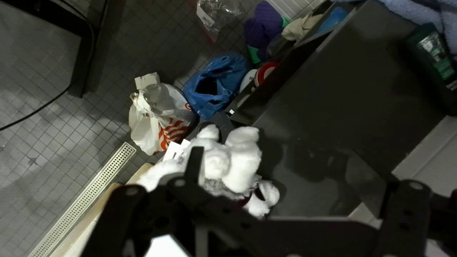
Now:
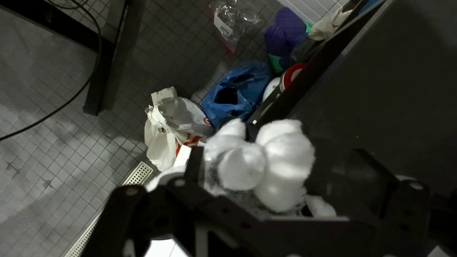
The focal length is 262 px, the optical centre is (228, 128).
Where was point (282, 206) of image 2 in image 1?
[240, 188]
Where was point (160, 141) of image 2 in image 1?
[144, 124]
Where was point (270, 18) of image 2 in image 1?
[250, 10]
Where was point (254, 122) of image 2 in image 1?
[231, 111]
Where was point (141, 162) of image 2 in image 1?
[125, 143]
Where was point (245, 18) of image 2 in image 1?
[226, 10]
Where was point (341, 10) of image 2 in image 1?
[311, 14]
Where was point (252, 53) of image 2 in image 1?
[232, 43]
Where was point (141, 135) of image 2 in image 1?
[125, 117]
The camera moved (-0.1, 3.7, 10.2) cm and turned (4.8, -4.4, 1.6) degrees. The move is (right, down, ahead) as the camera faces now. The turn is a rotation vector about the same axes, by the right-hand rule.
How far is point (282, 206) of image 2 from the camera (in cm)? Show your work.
In image 1: (240, 188)
Lens distortion: small
Without the rotation = (240, 188) rotated by (-4.8, 4.4, -1.6) degrees = (263, 211)
Shift in x = 263 - 282 = -19 px
Pixels from centre = 263 - 228 = 35 px
Depth = (focal length · move right - pixels from centre · move ahead) / shift = (262 · (-0.1) - 35 · 10.2) / (-19) = (-26.2 - 357) / (-19) = -383.2 / (-19) = 20.2 cm
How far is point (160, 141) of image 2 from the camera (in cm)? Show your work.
In image 1: (144, 124)
Lens distortion: small
Without the rotation = (144, 124) rotated by (-4.8, 4.4, -1.6) degrees = (166, 148)
Shift in y = 148 - 141 = 7 px, too small to triangulate
Depth by eye ≈ 105.4 cm
